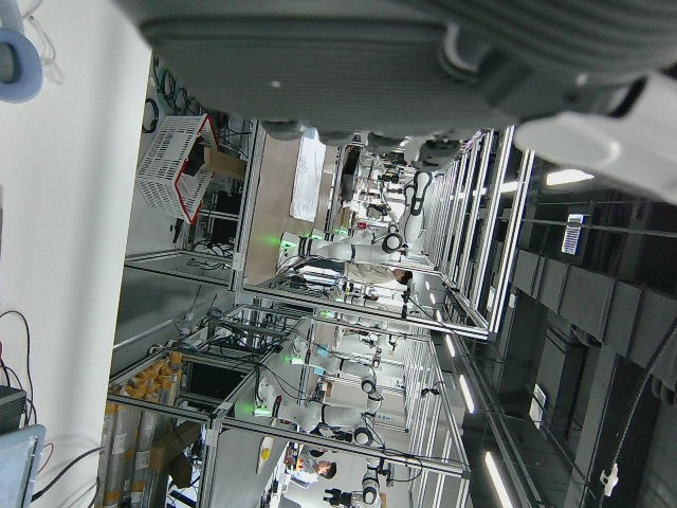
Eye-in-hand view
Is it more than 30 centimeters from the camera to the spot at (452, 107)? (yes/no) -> no
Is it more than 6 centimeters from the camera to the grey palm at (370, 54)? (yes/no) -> yes
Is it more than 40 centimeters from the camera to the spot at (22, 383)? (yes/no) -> yes
